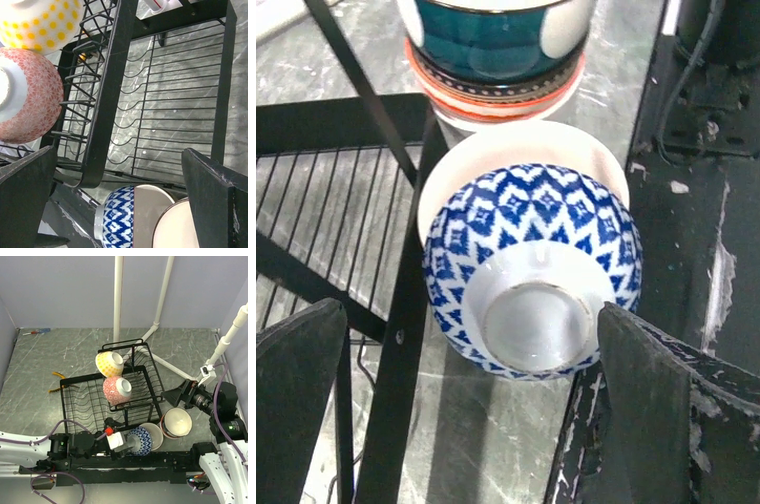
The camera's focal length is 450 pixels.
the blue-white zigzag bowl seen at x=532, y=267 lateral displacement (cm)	2.4 right
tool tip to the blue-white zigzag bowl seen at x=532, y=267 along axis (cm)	3.4
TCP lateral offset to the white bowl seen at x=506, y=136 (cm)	1.6 right
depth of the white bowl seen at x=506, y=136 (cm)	27.3
